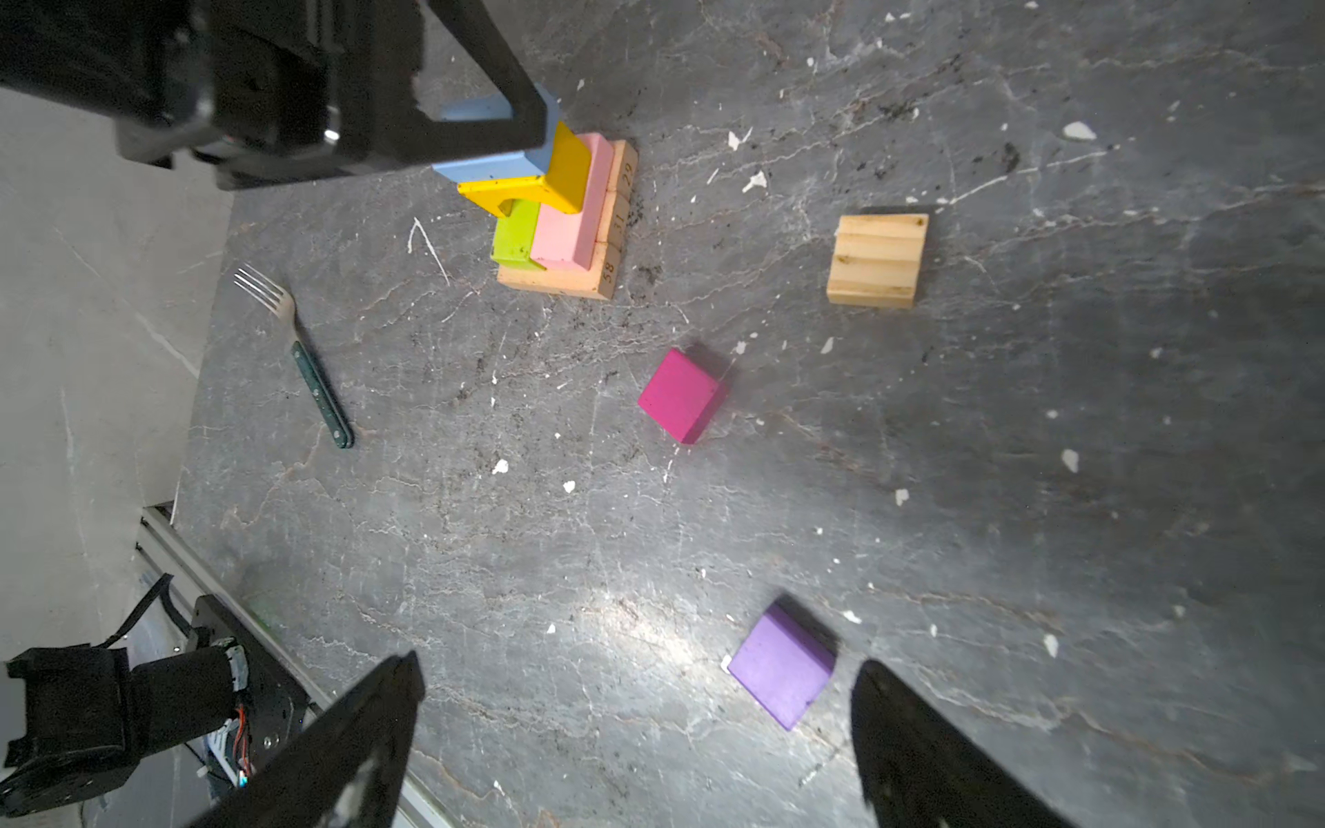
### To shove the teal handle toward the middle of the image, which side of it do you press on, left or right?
left

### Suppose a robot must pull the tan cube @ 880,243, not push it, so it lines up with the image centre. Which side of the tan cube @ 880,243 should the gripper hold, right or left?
left

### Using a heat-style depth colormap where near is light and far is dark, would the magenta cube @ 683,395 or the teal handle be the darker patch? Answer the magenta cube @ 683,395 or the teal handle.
the teal handle

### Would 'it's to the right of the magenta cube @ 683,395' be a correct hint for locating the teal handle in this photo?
no

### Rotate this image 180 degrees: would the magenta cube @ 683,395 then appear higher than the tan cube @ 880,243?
yes

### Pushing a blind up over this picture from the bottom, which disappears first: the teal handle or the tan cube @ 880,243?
the teal handle

